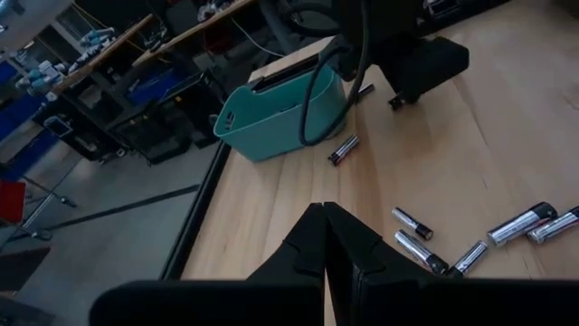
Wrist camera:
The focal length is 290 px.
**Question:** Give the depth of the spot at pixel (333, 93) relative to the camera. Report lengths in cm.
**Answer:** 38.4

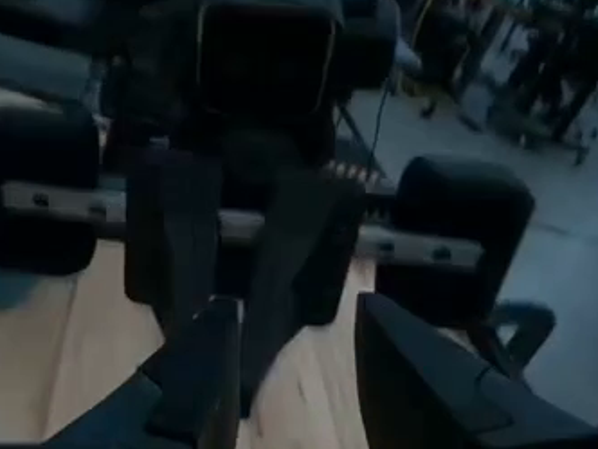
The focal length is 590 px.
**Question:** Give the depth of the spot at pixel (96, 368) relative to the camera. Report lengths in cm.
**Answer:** 39.8

